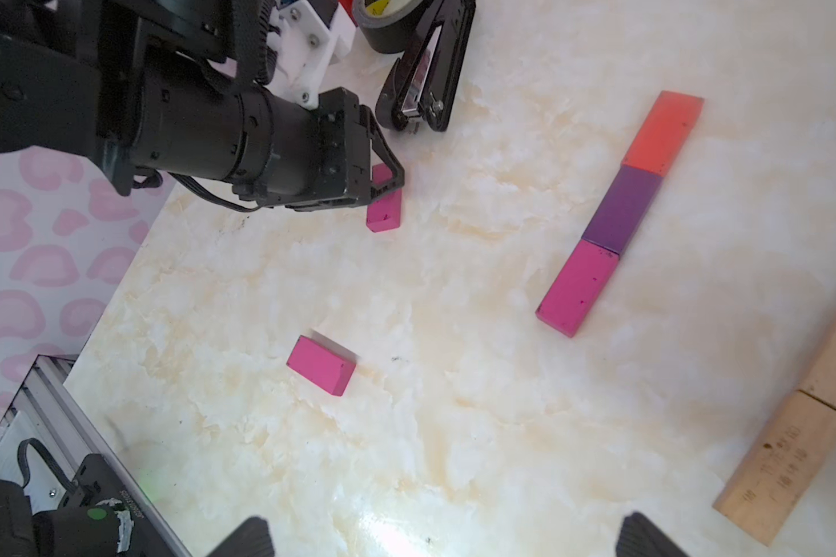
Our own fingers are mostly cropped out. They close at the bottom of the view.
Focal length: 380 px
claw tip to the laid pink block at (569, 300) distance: 0.206 metres
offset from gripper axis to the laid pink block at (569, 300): 0.090 metres right / 0.021 metres down
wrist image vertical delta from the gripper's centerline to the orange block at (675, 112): 0.089 metres up
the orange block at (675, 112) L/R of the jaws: right
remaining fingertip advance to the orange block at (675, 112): 0.246 metres
